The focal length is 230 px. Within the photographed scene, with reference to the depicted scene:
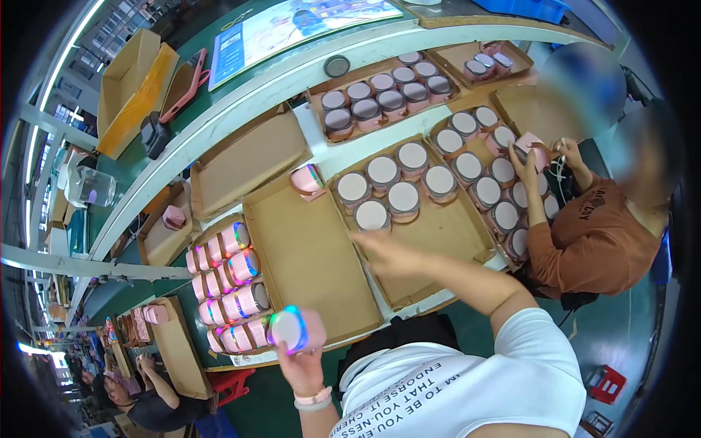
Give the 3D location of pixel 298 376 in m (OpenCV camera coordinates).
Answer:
(-0.080, 0.271, 0.336)

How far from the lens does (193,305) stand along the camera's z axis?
30.41 inches

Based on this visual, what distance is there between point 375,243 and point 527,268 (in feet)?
1.917

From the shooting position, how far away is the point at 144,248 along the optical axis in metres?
0.862

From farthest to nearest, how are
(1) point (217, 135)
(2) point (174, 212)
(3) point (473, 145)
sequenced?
(2) point (174, 212), (3) point (473, 145), (1) point (217, 135)

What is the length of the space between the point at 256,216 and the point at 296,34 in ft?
2.008

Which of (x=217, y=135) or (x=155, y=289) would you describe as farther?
(x=155, y=289)

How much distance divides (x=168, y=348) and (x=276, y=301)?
0.681m

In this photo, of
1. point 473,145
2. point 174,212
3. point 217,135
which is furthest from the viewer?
point 174,212

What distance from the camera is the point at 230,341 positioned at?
581mm

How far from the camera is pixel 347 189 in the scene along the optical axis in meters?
0.612

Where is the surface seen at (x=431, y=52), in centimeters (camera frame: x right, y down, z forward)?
(35.5, -69.5, 64.5)

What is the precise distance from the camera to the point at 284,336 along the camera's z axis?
0.382m

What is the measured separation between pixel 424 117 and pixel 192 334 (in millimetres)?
1256

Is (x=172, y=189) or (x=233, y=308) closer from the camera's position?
(x=233, y=308)

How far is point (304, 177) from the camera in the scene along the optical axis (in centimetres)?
63.1

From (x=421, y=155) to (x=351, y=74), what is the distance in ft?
1.422

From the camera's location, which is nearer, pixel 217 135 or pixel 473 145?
pixel 217 135

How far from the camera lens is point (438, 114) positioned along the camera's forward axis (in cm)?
66.5

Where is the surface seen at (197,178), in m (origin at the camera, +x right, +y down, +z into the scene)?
(-0.643, -0.212, 0.831)

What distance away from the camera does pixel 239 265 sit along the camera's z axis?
0.628 metres

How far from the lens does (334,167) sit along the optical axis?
711 millimetres

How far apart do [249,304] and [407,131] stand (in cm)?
73.2
